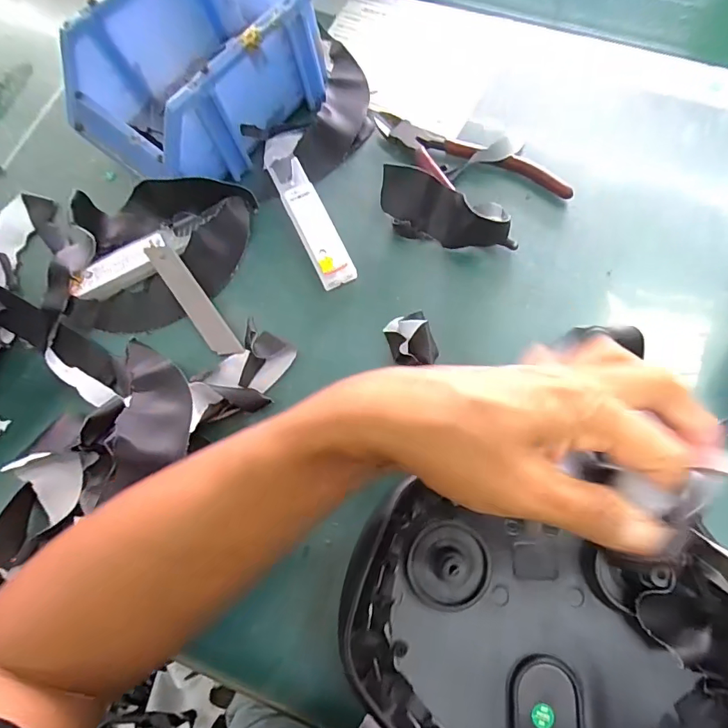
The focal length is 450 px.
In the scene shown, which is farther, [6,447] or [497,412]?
[6,447]

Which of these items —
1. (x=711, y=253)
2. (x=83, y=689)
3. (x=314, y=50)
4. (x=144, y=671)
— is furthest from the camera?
(x=314, y=50)

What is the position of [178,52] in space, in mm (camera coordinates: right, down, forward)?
(-149, -253, 398)

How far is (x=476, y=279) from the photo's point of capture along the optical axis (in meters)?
0.32

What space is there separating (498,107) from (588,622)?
373 millimetres

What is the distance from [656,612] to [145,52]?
50.3 centimetres

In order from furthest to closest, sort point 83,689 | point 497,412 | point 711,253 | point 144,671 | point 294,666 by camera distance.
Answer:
point 711,253, point 294,666, point 144,671, point 83,689, point 497,412

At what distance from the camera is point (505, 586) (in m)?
0.21

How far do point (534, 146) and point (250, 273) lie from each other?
0.787 ft

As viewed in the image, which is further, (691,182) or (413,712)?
(691,182)

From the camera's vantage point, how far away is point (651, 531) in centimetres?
15.0

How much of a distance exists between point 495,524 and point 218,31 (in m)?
0.45

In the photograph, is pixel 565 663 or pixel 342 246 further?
pixel 342 246

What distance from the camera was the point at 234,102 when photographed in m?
0.33

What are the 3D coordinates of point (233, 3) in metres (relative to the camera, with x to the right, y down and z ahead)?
(-0.108, -0.306, 0.412)

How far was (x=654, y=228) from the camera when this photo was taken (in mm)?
318

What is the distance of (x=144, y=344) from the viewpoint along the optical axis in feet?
1.10

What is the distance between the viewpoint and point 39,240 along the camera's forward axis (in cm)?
38.7

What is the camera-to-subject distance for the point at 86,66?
35.7 cm

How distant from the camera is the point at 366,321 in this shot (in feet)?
1.05

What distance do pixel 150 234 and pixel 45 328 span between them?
9.7 centimetres

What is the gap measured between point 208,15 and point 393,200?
235mm

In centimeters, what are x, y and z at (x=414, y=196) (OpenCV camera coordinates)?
(3.7, -11.7, 32.2)
